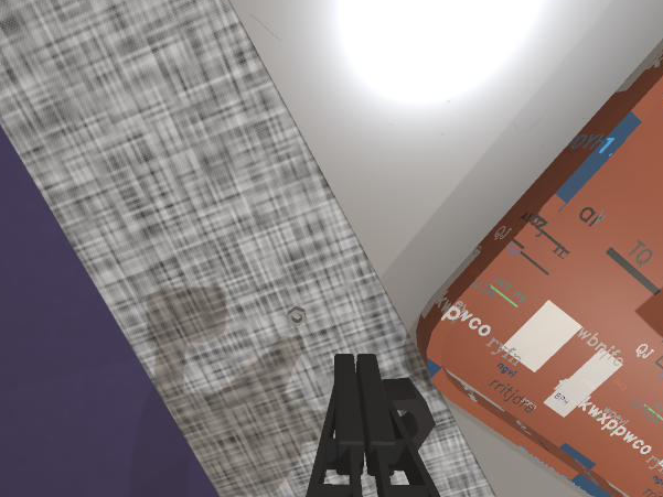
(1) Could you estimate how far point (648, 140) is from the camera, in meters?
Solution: 0.187 m.
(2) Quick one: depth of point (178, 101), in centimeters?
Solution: 18.0 cm.
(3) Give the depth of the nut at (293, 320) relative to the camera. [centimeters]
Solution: 21.1 cm.
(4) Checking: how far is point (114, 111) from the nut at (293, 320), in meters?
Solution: 0.146 m.
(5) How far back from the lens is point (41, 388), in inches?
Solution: 47.6 in.
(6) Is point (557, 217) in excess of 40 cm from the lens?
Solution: No.
